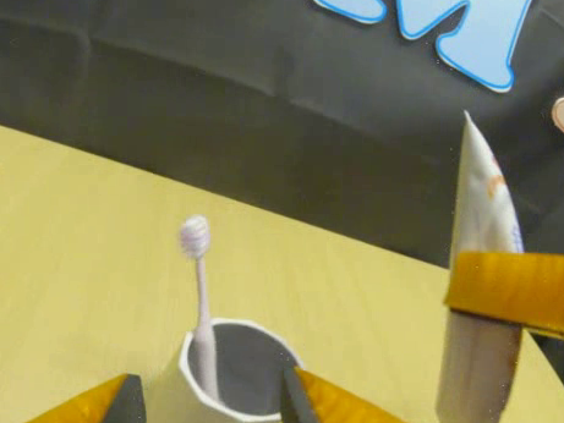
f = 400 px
Tell me the distance between the camera and the point at (113,350). Use centimeters.

27.2

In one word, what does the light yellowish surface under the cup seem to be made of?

Wood

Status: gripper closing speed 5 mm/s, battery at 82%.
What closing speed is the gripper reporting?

5 mm/s

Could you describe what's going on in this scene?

A white cup with a pale pink toothbrush standing in it sits on a light yellowish, wood-like surface. Orange and dark gripper parts show at the bottom edge, and a pale, pointed object with an orange band across it stands on the right. Behind the surface is a dark backdrop with light blue lettering on it.

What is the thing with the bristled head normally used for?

It is normally used for brushing teeth.

